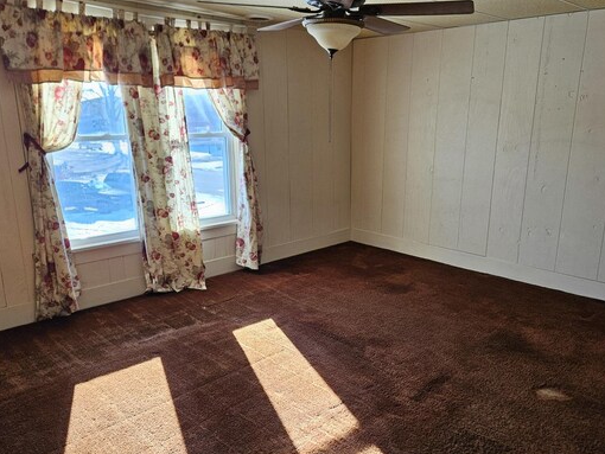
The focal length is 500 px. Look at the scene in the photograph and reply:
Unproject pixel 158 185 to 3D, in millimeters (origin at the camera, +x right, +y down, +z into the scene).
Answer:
(-1193, -342, 4192)

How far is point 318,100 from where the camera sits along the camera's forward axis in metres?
5.36

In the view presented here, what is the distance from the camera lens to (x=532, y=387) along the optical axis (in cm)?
285

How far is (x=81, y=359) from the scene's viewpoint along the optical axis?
10.6ft

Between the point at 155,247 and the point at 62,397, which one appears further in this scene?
the point at 155,247

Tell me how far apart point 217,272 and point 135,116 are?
1.62 m

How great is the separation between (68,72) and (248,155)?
1.63 m

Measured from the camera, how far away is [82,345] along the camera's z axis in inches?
135

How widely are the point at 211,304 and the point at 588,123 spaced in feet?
11.1

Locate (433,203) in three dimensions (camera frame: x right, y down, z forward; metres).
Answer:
(1.36, -0.24, 5.15)

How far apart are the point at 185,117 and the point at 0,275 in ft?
6.08

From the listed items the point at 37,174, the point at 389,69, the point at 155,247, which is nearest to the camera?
the point at 37,174

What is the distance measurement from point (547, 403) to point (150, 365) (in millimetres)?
2357

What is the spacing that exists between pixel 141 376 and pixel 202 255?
1.63m

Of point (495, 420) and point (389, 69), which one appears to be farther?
point (389, 69)

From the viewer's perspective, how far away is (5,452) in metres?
2.39

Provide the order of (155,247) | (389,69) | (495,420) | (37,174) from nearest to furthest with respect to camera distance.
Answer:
(495,420), (37,174), (155,247), (389,69)

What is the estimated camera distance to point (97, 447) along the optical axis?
2.42 meters

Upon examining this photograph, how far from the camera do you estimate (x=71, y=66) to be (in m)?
3.62

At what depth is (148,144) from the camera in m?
4.11

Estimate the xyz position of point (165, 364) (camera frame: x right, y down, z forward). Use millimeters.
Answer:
(-865, 871, 3173)

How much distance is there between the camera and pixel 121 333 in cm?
362

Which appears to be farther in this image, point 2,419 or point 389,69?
point 389,69
